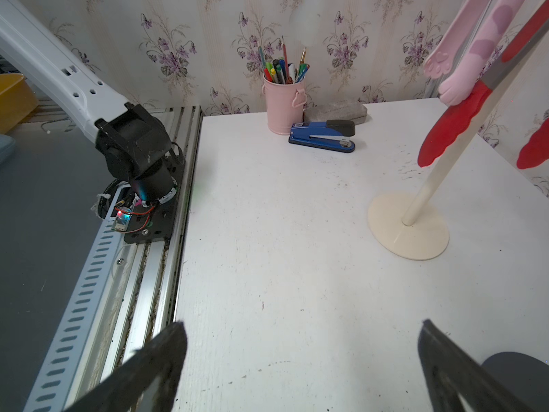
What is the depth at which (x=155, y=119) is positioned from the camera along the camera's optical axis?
37.1cm

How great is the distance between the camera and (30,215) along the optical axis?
448 millimetres

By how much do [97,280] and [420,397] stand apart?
1.475 feet

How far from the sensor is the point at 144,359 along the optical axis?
79 mm

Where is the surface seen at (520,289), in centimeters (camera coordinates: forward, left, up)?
(31.2, -37.1, -11.8)

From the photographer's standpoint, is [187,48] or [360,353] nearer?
[360,353]

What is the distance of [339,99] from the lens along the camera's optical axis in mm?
695

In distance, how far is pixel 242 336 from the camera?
30.5cm

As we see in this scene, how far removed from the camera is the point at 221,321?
0.32m

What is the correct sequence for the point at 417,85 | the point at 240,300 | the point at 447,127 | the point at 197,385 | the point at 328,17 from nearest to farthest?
1. the point at 447,127
2. the point at 197,385
3. the point at 240,300
4. the point at 328,17
5. the point at 417,85

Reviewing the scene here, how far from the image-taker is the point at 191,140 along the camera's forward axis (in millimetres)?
572

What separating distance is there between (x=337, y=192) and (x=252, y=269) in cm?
21.5

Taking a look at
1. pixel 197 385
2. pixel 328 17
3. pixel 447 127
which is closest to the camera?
pixel 447 127

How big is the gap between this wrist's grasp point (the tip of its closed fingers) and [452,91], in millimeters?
233

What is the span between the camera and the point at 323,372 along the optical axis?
274mm

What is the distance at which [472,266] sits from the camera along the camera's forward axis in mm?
339

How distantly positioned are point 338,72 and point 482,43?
527mm

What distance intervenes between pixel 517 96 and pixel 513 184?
20.8 centimetres

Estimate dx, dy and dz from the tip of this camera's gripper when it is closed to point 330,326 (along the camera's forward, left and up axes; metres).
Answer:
(0.209, -0.066, -0.100)

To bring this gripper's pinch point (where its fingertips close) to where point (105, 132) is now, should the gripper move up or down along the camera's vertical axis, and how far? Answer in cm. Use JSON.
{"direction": "up", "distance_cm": 13.9}

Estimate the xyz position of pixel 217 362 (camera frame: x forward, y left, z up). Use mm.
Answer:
(291, 68, -177)

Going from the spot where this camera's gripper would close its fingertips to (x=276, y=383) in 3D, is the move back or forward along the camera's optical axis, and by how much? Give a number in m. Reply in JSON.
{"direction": "forward", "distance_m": 0.177}

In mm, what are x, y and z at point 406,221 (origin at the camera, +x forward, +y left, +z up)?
(387, -235, -26)

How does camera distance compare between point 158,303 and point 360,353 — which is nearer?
point 360,353

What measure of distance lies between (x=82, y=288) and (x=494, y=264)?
627 mm

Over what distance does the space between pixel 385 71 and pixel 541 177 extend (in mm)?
452

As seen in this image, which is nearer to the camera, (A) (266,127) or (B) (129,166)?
(B) (129,166)
